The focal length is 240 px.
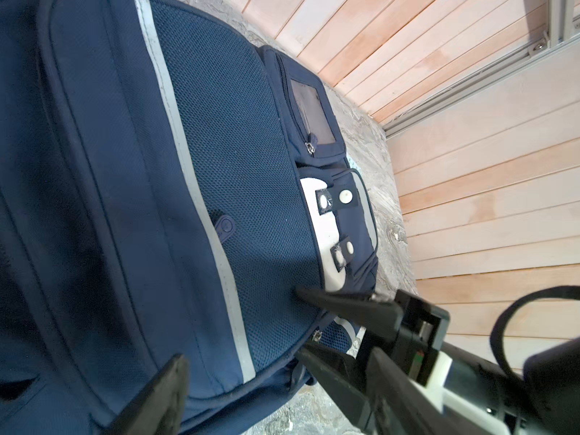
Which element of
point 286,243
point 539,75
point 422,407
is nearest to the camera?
point 422,407

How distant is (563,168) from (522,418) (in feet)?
2.108

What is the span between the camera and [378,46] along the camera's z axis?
1.788 ft

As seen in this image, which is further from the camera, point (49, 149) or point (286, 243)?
point (286, 243)

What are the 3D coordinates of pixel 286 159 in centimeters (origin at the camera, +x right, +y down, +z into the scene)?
(-0.4, -4.9, 22.2)

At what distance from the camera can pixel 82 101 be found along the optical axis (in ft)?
0.391

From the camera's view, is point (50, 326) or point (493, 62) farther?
point (493, 62)

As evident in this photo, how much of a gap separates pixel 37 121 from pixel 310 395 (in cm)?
36.1

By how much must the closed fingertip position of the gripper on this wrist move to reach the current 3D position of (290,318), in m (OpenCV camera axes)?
(0.005, 0.020, 0.095)

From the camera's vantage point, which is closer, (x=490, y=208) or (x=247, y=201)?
(x=247, y=201)

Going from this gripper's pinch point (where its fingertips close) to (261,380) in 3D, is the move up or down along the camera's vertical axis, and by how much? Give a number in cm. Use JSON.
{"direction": "down", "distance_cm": 4.8}

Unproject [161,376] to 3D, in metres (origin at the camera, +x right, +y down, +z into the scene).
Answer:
(-0.041, 0.047, 0.074)

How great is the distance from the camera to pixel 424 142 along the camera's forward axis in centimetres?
75.2

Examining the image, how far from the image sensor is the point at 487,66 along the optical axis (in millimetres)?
641

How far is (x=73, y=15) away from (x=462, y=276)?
0.813 m

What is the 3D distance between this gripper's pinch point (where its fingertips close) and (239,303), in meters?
0.070

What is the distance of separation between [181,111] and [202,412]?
0.180 m

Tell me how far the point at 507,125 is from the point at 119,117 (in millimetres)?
813

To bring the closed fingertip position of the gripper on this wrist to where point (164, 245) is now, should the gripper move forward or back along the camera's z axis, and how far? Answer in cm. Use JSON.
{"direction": "forward", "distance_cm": 4.1}

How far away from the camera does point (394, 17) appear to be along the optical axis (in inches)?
19.46

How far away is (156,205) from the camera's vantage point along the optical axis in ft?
0.441

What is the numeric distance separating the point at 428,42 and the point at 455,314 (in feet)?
2.024

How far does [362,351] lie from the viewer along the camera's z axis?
0.600 ft

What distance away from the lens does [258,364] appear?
0.160 metres

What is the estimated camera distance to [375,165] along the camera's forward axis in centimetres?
64.8

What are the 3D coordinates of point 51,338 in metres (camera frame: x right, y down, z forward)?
(-0.112, 0.053, 0.106)

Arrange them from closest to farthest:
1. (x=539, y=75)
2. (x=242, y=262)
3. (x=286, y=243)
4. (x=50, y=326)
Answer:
1. (x=50, y=326)
2. (x=242, y=262)
3. (x=286, y=243)
4. (x=539, y=75)
